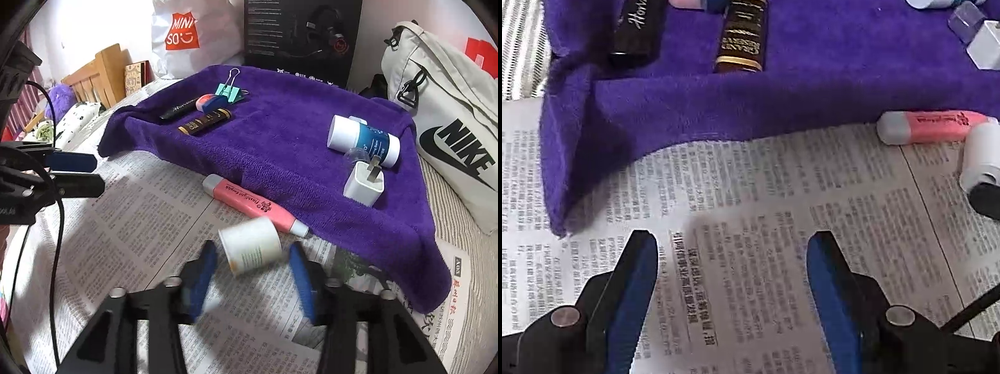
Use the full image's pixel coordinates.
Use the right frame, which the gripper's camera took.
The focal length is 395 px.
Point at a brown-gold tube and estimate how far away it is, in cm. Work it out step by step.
Location: (741, 31)
Opposite edges: (721, 31), (766, 36)
Span in the image = √((766 - 721)² + (36 - 31)²) = 45 px
Real span ≈ 2.4 cm
Distance from the camera = focal length · real span / span in the image = 395 · 2.4 / 45 = 21.1 cm
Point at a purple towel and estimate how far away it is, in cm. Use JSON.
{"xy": [821, 53], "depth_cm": 21.8}
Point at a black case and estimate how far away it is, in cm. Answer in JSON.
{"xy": [639, 11], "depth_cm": 20.5}
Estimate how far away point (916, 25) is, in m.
0.247
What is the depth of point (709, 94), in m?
0.157
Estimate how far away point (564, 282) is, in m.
0.140
